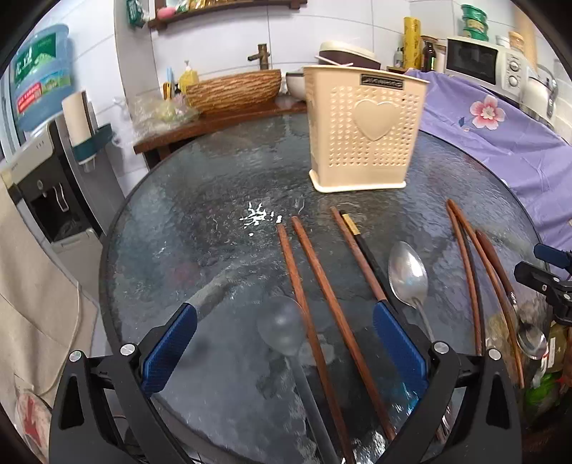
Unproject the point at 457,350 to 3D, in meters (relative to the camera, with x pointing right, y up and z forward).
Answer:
(0.138, -0.089, 0.118)

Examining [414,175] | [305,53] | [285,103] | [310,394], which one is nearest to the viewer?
[310,394]

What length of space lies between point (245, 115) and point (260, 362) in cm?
71.3

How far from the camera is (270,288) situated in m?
0.180

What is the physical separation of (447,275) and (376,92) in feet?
0.652

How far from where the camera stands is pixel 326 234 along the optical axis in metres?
0.220

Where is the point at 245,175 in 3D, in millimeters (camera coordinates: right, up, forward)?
(-61, 98, 320)

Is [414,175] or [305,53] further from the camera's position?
[305,53]

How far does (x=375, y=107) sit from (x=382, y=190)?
4.59 inches

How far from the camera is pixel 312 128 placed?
23.7 cm

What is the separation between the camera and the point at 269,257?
204 millimetres

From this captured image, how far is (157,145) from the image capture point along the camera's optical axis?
626 millimetres

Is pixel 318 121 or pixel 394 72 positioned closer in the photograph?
pixel 318 121

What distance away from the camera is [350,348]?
13.4 cm

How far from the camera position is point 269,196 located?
0.275 metres

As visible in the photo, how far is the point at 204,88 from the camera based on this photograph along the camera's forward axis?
0.579 metres

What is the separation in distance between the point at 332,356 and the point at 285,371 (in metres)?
0.034

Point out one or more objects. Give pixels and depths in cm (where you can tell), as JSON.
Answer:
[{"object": "pale spoon", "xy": [281, 325], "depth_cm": 15.5}, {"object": "all-metal spoon", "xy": [408, 275], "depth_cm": 15.7}, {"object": "gold band", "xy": [351, 224]}, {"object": "glass table", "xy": [178, 232]}]
